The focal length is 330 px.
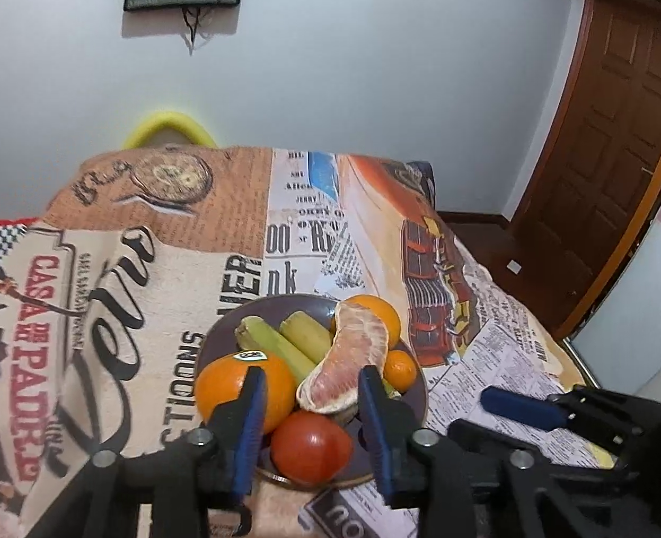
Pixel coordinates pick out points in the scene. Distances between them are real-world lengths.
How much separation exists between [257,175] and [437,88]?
4.127ft

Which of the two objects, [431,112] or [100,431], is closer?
[100,431]

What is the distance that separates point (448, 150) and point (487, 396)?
1.686 m

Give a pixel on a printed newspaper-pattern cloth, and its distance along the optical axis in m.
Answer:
(113, 280), 0.264 m

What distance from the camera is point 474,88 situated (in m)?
1.386

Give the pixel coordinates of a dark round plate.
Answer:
(416, 404)

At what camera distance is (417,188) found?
0.592m

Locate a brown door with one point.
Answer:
[627,126]

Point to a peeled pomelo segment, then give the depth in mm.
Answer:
[349,365], 210 mm

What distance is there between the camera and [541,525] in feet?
0.134

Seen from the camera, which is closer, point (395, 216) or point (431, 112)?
point (395, 216)

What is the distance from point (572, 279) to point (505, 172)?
814 mm

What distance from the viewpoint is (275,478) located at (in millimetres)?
174

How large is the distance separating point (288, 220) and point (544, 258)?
202.8 cm

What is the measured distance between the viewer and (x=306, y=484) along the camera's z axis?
0.168m

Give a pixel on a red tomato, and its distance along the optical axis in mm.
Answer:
(311, 447), 168 mm

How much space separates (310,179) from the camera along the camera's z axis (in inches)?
20.61

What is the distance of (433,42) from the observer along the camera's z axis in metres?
1.163

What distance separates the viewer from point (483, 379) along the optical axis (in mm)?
301

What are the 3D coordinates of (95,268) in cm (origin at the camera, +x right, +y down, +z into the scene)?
(-25.5, -0.5, 28.9)

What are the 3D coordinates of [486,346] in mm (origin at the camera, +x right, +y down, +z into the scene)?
(181, 85, 337)

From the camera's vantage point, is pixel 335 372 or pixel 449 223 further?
pixel 449 223
